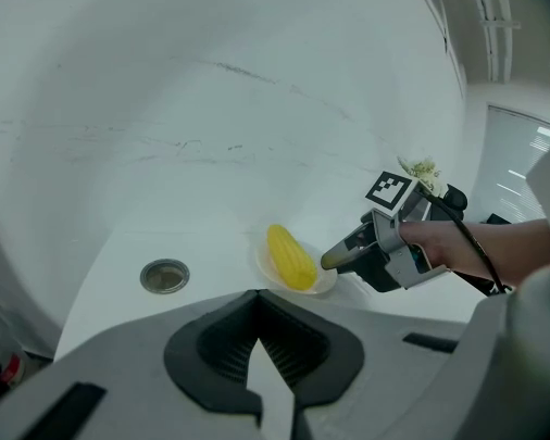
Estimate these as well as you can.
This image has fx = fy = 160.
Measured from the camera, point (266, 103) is 0.26 m away.
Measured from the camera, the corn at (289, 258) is 0.27 m away.
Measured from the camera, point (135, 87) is 0.15 m away.
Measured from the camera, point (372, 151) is 0.46 m away.
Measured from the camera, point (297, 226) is 0.44 m away.
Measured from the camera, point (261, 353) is 0.16 m away.
